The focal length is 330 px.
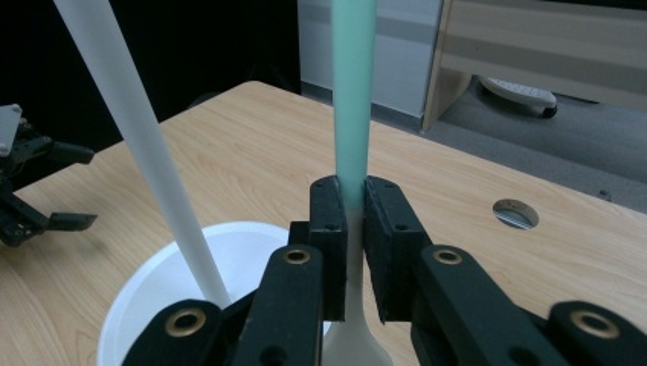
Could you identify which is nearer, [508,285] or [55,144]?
[508,285]

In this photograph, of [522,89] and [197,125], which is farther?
[522,89]

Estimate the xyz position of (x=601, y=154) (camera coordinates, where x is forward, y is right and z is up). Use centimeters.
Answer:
(132.7, 112.6, 11.2)

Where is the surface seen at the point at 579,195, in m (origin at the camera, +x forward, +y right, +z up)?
(0.413, 0.322, -0.017)

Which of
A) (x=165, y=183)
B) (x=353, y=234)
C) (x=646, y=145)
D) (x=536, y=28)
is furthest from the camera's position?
(x=646, y=145)

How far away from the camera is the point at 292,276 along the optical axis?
63 mm

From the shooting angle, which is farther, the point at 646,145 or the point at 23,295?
the point at 646,145

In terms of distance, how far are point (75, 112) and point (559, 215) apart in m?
1.600

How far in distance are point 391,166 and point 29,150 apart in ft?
1.392

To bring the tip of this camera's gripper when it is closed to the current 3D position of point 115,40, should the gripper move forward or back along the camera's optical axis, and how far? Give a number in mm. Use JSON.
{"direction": "forward", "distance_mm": 29}

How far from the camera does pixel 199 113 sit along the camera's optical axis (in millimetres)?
602

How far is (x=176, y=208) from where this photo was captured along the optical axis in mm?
209

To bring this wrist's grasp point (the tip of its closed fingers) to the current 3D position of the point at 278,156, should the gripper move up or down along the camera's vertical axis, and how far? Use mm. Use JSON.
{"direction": "up", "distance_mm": 46}

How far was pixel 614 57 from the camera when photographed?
0.985 m

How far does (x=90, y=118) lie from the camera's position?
4.481ft

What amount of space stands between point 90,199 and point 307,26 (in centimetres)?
149.2

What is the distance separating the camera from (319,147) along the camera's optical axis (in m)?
0.510

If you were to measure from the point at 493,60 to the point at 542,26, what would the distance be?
0.176m

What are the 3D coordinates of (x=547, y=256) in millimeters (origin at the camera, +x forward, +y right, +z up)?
(346, 236, -78)

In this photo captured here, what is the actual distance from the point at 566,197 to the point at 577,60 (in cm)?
90.4

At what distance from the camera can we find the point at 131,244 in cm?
37.9

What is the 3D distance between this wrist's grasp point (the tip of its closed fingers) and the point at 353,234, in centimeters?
1.1

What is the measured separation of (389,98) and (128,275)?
1428mm

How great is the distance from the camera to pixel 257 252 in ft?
1.156

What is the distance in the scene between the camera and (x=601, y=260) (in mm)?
341

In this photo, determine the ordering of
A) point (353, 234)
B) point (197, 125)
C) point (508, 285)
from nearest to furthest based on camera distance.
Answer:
point (353, 234), point (508, 285), point (197, 125)

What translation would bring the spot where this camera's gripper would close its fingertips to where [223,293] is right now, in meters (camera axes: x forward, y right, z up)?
(0.175, -0.095, -0.090)
